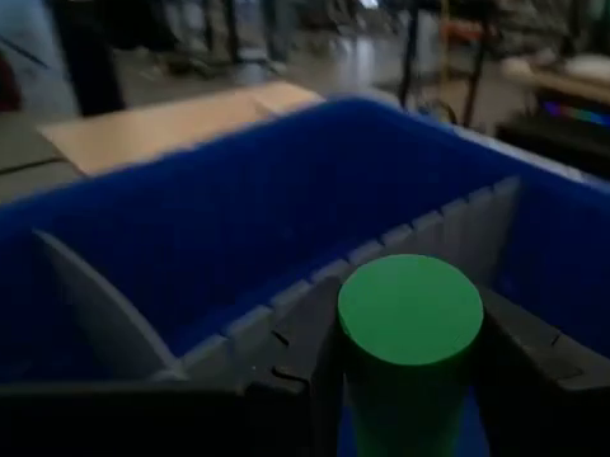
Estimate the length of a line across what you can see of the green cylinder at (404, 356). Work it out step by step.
Physical span ≈ 2.4 cm
Edges: (347, 356), (465, 356)
Span in the image = 465 − 347 = 118 px
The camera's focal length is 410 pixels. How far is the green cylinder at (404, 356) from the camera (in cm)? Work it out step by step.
Depth = focal length × physical span / span in the image = 410 × 2.4 / 118 = 8.3 cm
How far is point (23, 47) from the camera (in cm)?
328.3
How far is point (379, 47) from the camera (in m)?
4.860
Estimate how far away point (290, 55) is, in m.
4.125
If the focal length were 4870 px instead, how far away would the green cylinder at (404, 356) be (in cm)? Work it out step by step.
Depth = focal length × physical span / span in the image = 4870 × 2.4 / 118 = 99.1 cm
